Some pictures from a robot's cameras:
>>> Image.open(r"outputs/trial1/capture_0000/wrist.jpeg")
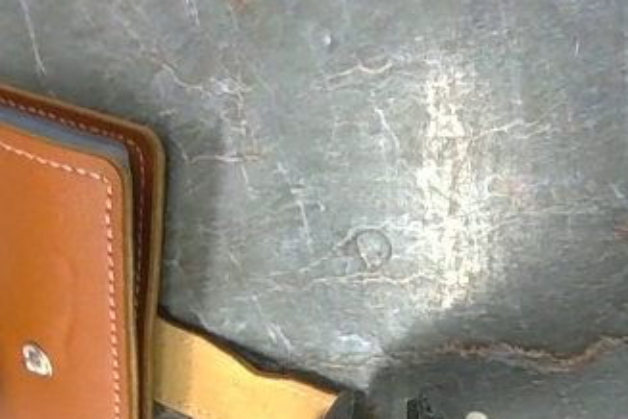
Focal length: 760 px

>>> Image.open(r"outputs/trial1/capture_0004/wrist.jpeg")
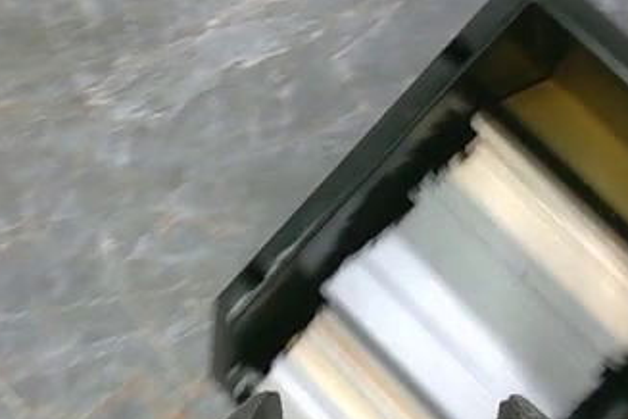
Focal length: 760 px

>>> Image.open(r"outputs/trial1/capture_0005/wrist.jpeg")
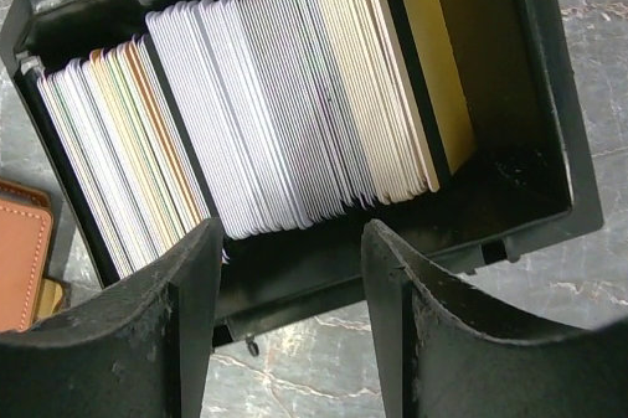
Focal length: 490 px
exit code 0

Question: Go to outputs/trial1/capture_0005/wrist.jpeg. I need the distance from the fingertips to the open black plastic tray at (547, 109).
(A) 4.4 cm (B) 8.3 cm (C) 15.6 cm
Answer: B

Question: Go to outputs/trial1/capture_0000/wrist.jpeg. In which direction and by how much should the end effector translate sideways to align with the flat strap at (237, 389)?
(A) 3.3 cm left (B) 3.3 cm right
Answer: A

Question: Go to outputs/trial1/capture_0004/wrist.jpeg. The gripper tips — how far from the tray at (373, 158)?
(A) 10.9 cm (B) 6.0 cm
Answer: A

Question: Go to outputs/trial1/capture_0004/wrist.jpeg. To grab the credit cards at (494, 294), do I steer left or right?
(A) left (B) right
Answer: B

